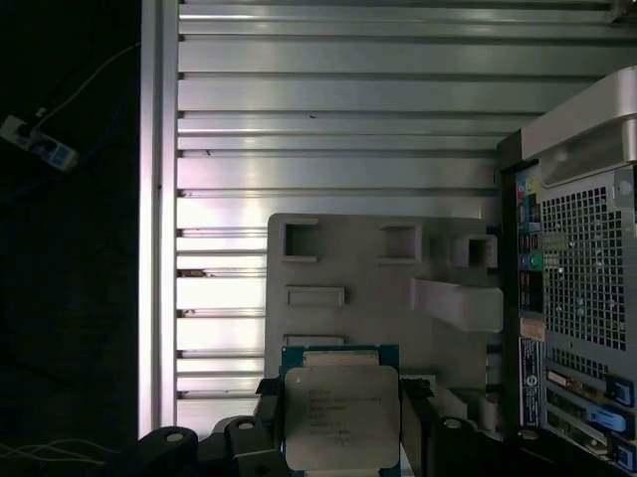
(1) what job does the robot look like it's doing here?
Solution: picking or placing a CPU
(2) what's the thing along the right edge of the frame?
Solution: a desktop computer tower
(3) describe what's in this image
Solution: A gripper holds a CPU over a grey plastic fixture on a ridged metal surface, with a desktop computer case at the right and cables on the dark floor at the left.
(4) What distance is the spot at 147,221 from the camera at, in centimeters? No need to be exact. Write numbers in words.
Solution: Thirty-eight centimetres.
